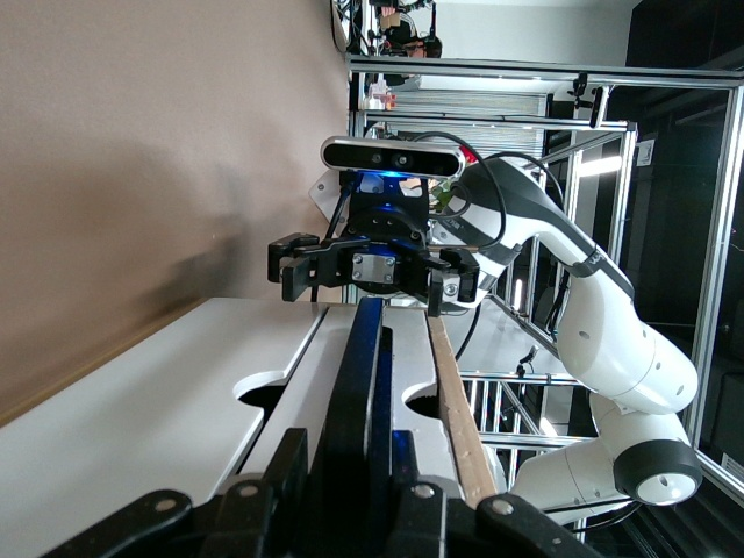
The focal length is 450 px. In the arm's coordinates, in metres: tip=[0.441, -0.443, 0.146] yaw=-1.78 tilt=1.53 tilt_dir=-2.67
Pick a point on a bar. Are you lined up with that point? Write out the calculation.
Bar: at (355, 384)
Going straight down, the gripper lands at: (347, 454)
Error right in the picture ~ 0.021 m
Error up in the picture ~ 0.018 m
Picture right, in the arm's axes = (cos(yaw), sin(yaw)) = (cos(-1.78), sin(-1.78)) = (-0.208, -0.978)
Picture up, in the arm's axes = (-sin(yaw), cos(yaw)) = (0.978, -0.208)
Move = error right * picture right + error up * picture up = 0.021 * (-0.208, -0.978) + 0.018 * (0.978, -0.208) = (0.013, -0.024) m
Target = tip + move = (0.441, -0.443) + (0.013, -0.024) = (0.454, -0.467) m
Length of the move = sqrt(0.013**2 + (-0.024)**2) = 0.027 m
Lined up (within 0.02 m)? 0.027 >= 0.02, so no
